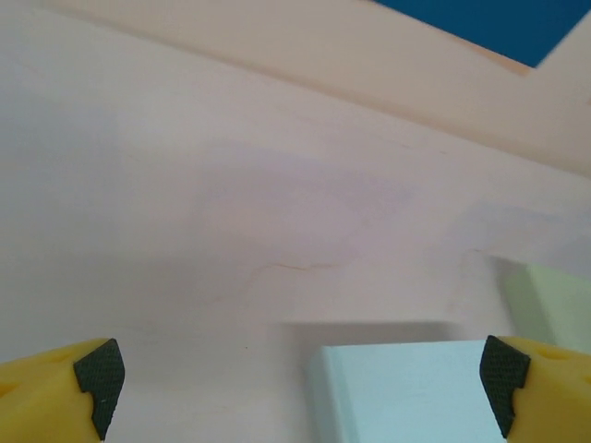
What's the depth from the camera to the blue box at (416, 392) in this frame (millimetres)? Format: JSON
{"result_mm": 232}

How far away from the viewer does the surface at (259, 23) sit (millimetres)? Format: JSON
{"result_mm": 433}

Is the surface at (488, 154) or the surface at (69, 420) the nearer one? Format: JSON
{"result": "surface at (69, 420)"}

